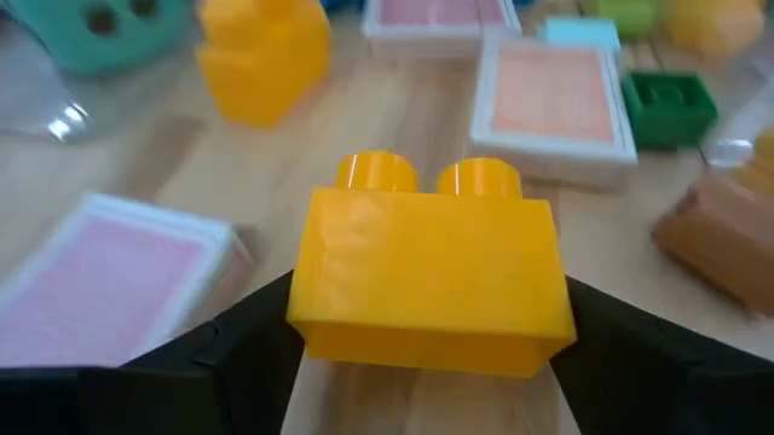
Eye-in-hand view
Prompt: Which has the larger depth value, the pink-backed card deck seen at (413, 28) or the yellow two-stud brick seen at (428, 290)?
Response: pink-backed card deck

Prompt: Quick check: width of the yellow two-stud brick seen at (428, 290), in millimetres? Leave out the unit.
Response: 60

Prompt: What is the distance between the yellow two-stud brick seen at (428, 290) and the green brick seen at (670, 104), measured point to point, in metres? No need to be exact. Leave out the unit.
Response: 0.16

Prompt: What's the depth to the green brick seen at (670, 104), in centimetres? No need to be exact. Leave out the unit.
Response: 17

